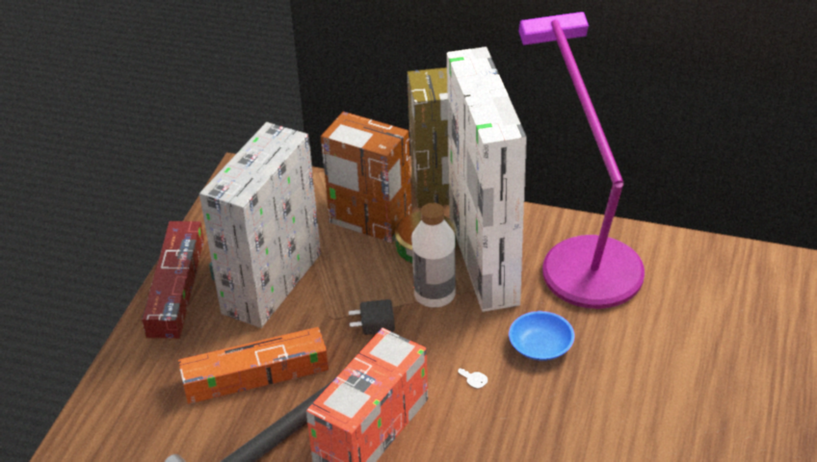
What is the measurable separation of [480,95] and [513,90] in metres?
0.588

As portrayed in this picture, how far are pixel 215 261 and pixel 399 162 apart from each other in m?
0.293

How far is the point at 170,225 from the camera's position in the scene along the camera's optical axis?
1857mm

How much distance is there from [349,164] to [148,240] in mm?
1172

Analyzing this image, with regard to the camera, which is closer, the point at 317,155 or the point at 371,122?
the point at 371,122

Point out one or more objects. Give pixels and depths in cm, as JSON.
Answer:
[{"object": "box", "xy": [486, 177], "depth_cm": 160.3}]

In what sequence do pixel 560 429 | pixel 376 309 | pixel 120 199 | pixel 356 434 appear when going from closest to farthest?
pixel 356 434 → pixel 560 429 → pixel 376 309 → pixel 120 199

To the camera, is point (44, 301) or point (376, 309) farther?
point (44, 301)

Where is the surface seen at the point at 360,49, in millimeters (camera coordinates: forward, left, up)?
(2252, 82, 313)

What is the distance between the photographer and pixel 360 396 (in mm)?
1531

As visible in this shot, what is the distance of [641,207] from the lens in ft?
7.547

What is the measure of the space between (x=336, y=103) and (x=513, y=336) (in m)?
0.786

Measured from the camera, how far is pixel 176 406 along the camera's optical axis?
1654 millimetres

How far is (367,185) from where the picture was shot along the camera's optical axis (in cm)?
181.5

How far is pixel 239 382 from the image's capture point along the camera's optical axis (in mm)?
1657

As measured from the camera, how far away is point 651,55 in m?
2.090

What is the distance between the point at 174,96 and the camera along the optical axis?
3264 mm

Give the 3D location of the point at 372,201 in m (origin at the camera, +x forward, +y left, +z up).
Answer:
(1.831, 0.051, 0.041)
